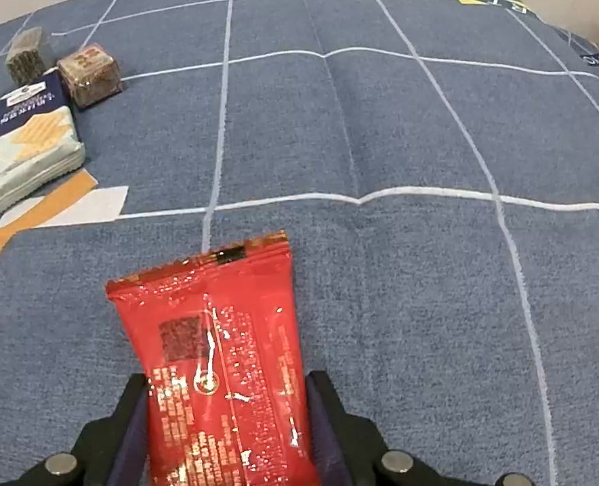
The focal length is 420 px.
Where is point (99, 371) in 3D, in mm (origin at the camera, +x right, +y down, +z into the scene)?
(-69, 45, 128)

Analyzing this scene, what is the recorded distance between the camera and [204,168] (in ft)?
0.61

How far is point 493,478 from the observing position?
0.346ft

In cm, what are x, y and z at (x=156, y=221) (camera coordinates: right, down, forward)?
(-6.0, -1.0, 16.8)

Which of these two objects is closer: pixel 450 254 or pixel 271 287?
pixel 271 287

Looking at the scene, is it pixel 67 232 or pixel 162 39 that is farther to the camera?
pixel 162 39

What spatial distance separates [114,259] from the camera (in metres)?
0.16

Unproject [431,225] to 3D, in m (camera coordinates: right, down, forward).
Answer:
(0.054, -0.008, 0.163)

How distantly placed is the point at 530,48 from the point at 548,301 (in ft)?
0.75

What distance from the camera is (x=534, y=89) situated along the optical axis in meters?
0.23

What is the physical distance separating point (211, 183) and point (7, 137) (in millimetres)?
133

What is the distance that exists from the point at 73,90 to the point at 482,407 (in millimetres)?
261

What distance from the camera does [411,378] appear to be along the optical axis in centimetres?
12.7

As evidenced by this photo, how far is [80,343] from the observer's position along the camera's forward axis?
13.5 centimetres

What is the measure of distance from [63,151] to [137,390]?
14.3 cm

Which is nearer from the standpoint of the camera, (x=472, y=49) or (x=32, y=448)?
(x=32, y=448)

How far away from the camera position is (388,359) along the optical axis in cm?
13.1

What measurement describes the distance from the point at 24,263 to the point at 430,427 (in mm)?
177

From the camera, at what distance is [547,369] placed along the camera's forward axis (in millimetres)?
126

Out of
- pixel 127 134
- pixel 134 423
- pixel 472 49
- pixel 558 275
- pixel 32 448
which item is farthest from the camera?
pixel 472 49

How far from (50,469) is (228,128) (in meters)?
0.17

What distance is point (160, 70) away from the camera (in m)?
0.25

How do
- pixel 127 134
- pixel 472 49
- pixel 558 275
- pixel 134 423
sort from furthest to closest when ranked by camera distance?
pixel 472 49, pixel 127 134, pixel 558 275, pixel 134 423
